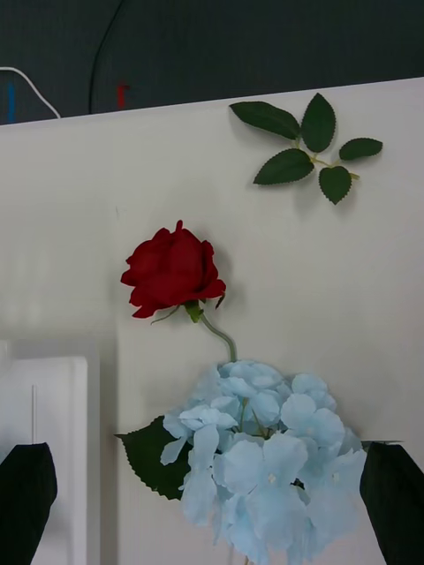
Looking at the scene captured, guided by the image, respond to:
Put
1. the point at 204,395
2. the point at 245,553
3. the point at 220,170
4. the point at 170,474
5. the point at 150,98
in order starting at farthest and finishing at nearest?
the point at 150,98 > the point at 220,170 > the point at 204,395 > the point at 170,474 > the point at 245,553

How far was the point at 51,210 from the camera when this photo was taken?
365 millimetres

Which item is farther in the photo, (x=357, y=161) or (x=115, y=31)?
(x=115, y=31)

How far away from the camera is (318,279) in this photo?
1.097 feet

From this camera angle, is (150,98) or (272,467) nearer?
(272,467)

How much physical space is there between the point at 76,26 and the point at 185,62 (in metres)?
0.384

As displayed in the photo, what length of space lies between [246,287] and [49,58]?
1.194 meters

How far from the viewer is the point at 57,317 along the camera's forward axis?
360 mm

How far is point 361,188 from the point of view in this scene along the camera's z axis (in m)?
0.333

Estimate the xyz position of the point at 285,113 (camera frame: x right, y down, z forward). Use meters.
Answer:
(0.074, -0.167, 0.339)

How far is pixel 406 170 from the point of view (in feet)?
1.080

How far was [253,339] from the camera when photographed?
339mm

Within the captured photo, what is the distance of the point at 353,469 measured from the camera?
0.255 meters

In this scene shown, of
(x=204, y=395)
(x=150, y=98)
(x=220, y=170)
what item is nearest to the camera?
(x=204, y=395)

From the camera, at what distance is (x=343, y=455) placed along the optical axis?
10.53 inches

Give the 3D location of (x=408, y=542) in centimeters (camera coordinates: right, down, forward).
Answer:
(4.6, 6.1, 8.0)

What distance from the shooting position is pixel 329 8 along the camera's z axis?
1.033 metres

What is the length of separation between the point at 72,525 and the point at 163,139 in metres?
0.379

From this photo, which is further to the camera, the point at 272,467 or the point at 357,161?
the point at 357,161

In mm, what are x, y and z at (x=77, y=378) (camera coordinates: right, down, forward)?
(-121, 87, 315)

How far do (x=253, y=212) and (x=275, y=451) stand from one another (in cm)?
21.4

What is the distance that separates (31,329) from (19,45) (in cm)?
120.5

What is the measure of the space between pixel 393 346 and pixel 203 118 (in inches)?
11.47
